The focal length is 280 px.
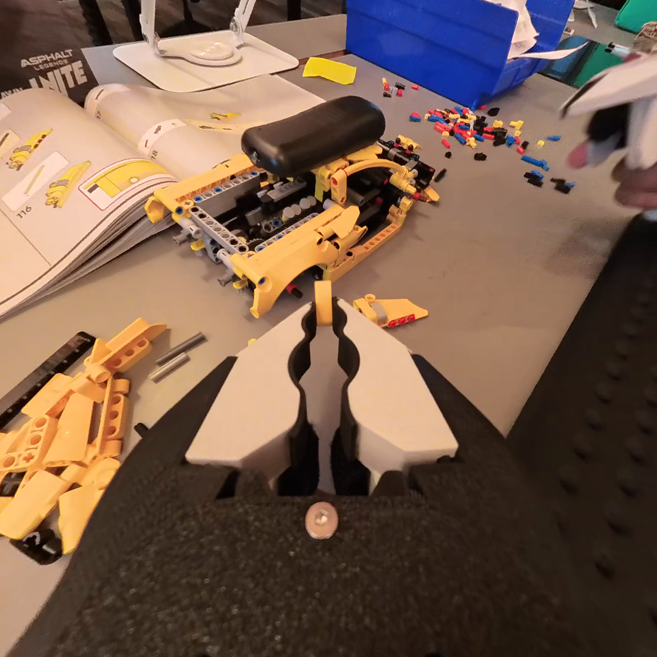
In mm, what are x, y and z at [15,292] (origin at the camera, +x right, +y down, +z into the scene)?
(-204, -23, 179)

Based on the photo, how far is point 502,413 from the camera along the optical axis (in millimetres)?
177

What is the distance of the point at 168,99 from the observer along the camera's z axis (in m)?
0.30

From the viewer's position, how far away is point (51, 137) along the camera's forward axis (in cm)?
22.0

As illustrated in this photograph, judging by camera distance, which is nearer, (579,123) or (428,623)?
(428,623)

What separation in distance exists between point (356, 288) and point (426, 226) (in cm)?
11.0

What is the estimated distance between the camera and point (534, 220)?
0.29 m

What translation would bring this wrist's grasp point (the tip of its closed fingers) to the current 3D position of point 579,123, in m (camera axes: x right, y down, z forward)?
(0.393, -0.307, 0.279)

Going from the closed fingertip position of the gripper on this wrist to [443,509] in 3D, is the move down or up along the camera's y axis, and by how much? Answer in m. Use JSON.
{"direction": "down", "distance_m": 0.048}

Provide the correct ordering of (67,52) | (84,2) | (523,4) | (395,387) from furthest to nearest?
(84,2) → (523,4) → (67,52) → (395,387)

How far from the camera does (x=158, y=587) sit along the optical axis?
0.04 metres

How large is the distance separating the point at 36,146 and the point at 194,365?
22.6cm

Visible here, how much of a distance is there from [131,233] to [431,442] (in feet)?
0.79

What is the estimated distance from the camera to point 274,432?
0.227ft

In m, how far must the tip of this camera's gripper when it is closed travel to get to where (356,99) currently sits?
0.15

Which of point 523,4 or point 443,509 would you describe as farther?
point 523,4

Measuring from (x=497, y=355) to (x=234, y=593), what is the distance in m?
0.21

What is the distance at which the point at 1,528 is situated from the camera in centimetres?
11.7

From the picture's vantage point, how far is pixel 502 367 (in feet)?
0.64

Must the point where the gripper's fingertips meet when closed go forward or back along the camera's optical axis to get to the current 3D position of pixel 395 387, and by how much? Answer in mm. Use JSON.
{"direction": "back", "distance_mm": 70}

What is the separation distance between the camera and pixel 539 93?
0.48m

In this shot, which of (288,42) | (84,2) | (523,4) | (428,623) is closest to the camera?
(428,623)

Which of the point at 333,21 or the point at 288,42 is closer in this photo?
the point at 288,42

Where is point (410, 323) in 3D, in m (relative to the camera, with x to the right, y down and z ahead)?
(0.062, -0.004, 0.206)

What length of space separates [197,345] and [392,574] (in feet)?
0.55

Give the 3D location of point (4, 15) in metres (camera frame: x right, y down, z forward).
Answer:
(-0.279, -0.270, 0.237)

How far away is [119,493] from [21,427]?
0.14 m
